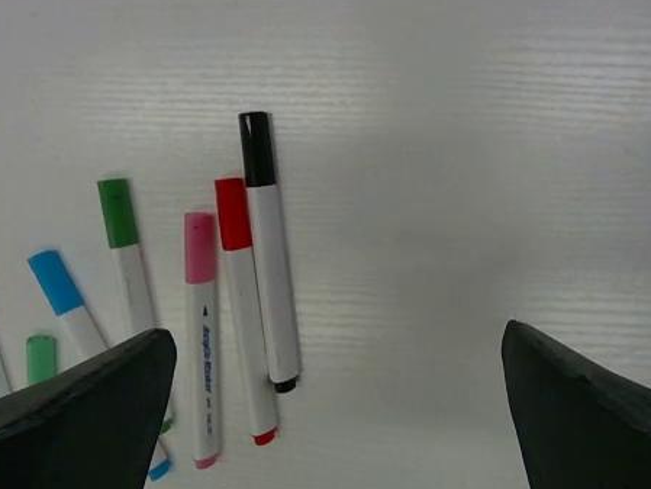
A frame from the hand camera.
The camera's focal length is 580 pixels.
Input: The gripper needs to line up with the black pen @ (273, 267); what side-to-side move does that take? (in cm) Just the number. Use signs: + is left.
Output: 3.1
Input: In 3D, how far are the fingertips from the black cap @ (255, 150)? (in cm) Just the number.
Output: 11.9
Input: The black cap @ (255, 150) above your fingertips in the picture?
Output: yes
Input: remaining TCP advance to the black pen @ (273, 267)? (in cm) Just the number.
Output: 8.0
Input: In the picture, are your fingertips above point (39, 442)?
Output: yes
